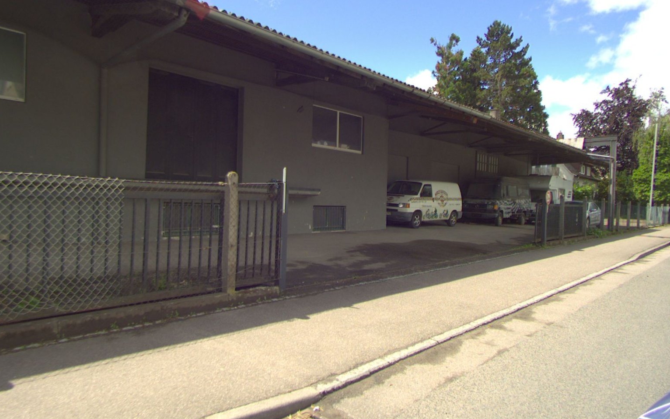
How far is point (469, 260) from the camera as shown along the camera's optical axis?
10346 mm

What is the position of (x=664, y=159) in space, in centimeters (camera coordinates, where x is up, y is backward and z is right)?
(407, -3815, 2733)

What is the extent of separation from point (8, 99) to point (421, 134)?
16791 mm

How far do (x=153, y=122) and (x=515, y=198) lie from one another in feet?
61.6

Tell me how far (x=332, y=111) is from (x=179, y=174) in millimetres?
5801

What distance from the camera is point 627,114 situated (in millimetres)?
55465

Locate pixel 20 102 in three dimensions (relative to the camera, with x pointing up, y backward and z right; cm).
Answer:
(195, -781, -596)

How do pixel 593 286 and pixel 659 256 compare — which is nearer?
pixel 593 286

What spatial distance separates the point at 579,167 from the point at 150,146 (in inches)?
2060

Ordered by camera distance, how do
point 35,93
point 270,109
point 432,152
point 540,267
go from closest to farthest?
point 35,93 < point 540,267 < point 270,109 < point 432,152

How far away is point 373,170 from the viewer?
15.9 m

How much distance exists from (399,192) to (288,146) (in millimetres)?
6226

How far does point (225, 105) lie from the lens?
37.5 feet

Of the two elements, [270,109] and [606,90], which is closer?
[270,109]

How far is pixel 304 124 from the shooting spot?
13.3 metres

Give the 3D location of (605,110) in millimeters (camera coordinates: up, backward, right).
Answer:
(11964, -56935, 33876)

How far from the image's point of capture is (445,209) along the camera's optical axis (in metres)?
18.7

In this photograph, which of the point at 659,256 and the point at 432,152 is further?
the point at 432,152

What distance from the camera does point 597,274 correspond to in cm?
989

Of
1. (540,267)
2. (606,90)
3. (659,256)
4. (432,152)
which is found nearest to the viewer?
(540,267)

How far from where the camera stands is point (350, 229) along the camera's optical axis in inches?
586

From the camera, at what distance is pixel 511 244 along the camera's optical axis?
14.0 m

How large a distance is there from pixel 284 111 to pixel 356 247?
15.4 ft
